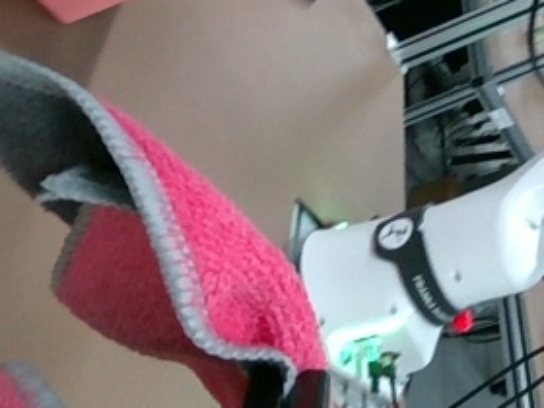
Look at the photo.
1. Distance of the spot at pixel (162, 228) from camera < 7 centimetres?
No
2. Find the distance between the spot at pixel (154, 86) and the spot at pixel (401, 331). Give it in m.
The Euclidean distance from the spot at pixel (154, 86) to the spot at pixel (401, 331) measures 0.346 metres.
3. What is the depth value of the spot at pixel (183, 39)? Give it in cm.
Looking through the camera, the spot at pixel (183, 39) is about 77.1 centimetres away.
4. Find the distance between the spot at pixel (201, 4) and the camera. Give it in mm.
In camera coordinates, the spot at pixel (201, 4) has a depth of 820 millimetres.
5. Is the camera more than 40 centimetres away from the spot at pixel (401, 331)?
Yes
